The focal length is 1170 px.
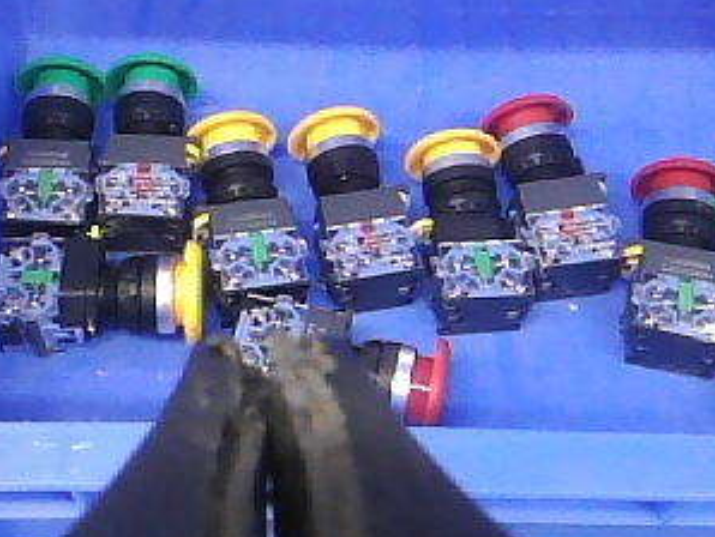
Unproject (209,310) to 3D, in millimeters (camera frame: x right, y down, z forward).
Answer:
(-55, 16, 440)

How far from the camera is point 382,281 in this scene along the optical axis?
0.440 m

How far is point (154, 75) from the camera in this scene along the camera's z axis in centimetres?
47.0

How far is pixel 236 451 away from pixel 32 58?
0.439 m

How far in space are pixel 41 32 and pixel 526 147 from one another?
222 mm

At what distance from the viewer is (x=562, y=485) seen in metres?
0.260

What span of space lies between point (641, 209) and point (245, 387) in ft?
1.267

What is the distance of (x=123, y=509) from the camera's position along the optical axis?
0.090m

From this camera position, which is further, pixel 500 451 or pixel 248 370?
pixel 500 451

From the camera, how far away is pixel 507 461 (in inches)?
10.30

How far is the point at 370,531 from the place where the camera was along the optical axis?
8.4 cm

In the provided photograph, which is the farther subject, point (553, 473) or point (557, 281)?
point (557, 281)

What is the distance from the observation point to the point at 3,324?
1.364 ft

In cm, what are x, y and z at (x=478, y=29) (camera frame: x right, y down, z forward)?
(5.6, -11.0, 53.9)

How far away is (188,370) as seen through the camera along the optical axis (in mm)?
120

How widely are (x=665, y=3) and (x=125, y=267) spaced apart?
290mm

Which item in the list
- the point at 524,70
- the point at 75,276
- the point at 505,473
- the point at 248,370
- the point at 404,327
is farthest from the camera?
the point at 524,70

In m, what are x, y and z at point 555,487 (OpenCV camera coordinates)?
(0.041, 0.046, 0.260)

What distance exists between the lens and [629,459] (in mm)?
265

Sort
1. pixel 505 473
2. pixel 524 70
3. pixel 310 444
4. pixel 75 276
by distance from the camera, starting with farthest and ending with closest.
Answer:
1. pixel 524 70
2. pixel 75 276
3. pixel 505 473
4. pixel 310 444

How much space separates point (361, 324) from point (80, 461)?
210 millimetres

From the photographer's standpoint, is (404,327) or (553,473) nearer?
(553,473)

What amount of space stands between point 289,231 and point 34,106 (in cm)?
11.6
